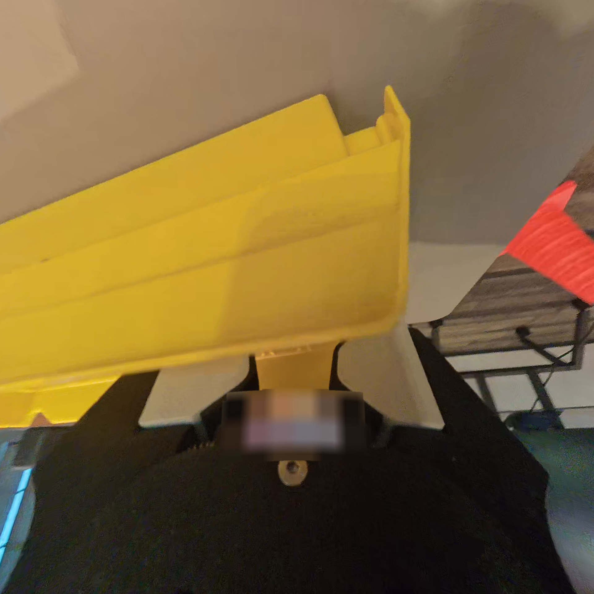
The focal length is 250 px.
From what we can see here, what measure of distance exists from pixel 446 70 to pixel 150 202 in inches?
4.98

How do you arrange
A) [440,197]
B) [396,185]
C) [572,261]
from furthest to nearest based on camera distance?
[572,261] > [440,197] > [396,185]

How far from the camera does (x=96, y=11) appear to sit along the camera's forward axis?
3.00 inches

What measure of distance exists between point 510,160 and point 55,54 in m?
0.198

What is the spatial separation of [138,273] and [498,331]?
3335mm

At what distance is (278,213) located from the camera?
0.071 meters

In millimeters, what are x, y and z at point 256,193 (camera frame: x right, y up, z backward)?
(-12, 31, -75)

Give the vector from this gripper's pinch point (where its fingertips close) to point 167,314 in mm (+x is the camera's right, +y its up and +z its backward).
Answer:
(-35, -14, 74)

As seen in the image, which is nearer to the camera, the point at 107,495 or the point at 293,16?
the point at 107,495

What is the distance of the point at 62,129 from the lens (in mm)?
105

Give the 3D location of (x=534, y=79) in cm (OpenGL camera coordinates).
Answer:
(9.4, 8.6, -9.9)

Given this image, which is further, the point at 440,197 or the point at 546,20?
the point at 440,197

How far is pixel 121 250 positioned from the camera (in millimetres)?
87

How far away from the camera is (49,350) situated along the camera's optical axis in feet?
0.256

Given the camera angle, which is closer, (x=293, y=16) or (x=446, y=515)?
(x=446, y=515)

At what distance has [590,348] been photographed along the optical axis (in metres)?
2.768

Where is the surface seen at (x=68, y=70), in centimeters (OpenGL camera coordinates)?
(-8.1, 8.0, -8.8)

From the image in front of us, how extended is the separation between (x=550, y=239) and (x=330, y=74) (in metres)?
1.311

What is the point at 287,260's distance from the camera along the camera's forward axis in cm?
6.5

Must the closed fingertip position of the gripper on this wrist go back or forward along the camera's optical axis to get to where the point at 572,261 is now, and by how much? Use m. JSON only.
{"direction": "forward", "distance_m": 0.776}

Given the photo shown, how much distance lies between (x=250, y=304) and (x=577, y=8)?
0.143m

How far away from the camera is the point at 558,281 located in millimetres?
972

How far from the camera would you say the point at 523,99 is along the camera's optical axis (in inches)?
4.13

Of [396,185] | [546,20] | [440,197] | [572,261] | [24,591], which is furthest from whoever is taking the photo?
[572,261]

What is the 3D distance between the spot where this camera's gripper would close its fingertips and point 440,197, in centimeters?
10.1

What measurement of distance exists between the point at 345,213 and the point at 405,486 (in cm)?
6.1

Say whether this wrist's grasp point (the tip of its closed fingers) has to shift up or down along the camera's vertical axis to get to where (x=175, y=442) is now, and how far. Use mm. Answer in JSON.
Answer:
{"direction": "down", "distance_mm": 42}
